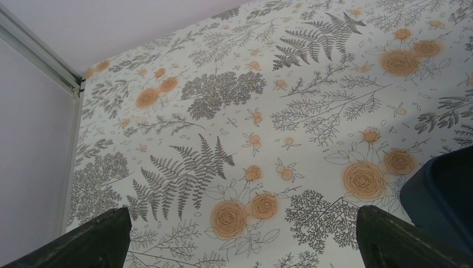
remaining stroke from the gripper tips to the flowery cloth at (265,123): 8.5 in.
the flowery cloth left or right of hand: Right.
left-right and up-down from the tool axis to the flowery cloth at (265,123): 1.2 in right / 1.9 in down.
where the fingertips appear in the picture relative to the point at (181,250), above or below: Above.
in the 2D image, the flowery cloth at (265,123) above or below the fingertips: Above.
